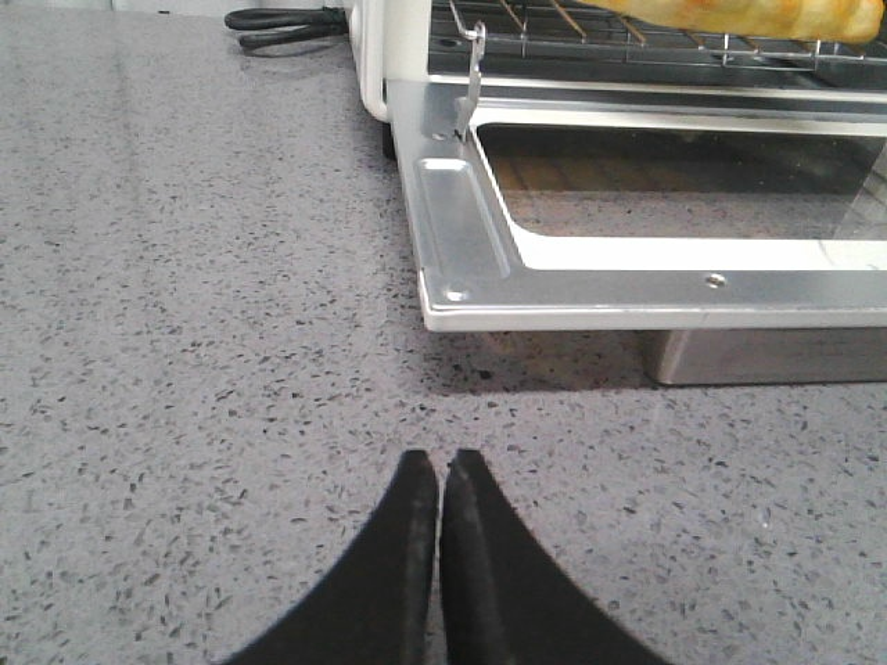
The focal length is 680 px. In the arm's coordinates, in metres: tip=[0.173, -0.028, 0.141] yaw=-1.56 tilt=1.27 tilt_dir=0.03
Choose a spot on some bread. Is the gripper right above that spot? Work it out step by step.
Bread: at (796, 24)
Where the gripper would land: (443, 625)
Offset right in the picture ≈ 0.130 m
Offset up in the picture ≈ 0.195 m
Picture right, in the arm's axes = (cos(yaw), sin(yaw)) = (cos(-1.56), sin(-1.56)) = (0.011, -1.000)
Picture up, in the arm's axes = (-sin(yaw), cos(yaw)) = (1.000, 0.011)
Move = offset right * picture right + offset up * picture up = 0.130 * (0.011, -1.000) + 0.195 * (1.000, 0.011) = (0.196, -0.128) m
New position = tip + move = (0.173, -0.028) + (0.196, -0.128) = (0.369, -0.156) m
Distance to move = sqrt(0.196^2 + (-0.128)^2) = 0.234 m
Lined up (within 0.02 m)? 0.234 >= 0.02, so no
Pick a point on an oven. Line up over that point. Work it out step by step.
Oven: at (611, 172)
Where the gripper would land: (443, 625)
Offset right in the picture ≈ 0.083 m
Offset up in the picture ≈ 0.236 m
Picture right, in the arm's axes = (cos(yaw), sin(yaw)) = (cos(-1.56), sin(-1.56)) = (0.011, -1.000)
Picture up, in the arm's axes = (-sin(yaw), cos(yaw)) = (1.000, 0.011)
Move = offset right * picture right + offset up * picture up = 0.083 * (0.011, -1.000) + 0.236 * (1.000, 0.011) = (0.237, -0.080) m
New position = tip + move = (0.173, -0.028) + (0.237, -0.080) = (0.410, -0.108) m
Distance to move = sqrt(0.237^2 + (-0.080)^2) = 0.250 m
Already lined up (within 0.02 m)? 0.250 >= 0.02, so no
